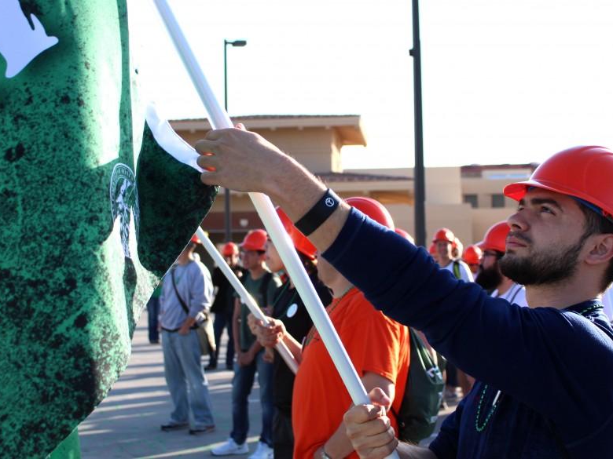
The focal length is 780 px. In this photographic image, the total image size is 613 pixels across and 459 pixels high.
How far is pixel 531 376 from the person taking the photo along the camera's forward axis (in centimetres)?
172

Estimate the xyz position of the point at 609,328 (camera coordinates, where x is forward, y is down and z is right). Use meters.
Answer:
(1.96, 0.25, 0.76)

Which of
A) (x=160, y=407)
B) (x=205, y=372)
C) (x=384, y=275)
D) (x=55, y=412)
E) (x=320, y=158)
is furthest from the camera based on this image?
(x=320, y=158)

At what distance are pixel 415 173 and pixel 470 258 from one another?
213cm

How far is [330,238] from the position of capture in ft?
5.53

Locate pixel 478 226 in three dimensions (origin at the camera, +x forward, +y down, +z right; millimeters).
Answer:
(41572, -167, 9109)

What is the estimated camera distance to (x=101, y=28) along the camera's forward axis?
5.26ft

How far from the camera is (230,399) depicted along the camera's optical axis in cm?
1025

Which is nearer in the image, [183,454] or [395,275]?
[395,275]

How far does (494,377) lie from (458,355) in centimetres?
9

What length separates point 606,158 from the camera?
87.5 inches

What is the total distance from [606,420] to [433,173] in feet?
150

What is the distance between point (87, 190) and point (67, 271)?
0.53 feet

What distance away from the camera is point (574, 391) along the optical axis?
1.75m

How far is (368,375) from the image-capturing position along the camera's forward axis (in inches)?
118

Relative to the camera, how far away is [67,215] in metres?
1.43

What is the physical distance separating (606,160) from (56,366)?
63.0 inches

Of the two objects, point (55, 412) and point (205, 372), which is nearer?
point (55, 412)

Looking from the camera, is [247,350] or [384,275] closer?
[384,275]

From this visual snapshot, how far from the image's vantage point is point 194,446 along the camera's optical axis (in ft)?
25.3

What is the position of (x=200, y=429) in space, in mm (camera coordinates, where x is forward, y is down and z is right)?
(8296, 2122, -1119)

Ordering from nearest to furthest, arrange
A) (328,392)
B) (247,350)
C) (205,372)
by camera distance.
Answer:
(328,392)
(247,350)
(205,372)

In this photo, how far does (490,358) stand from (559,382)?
0.17 m
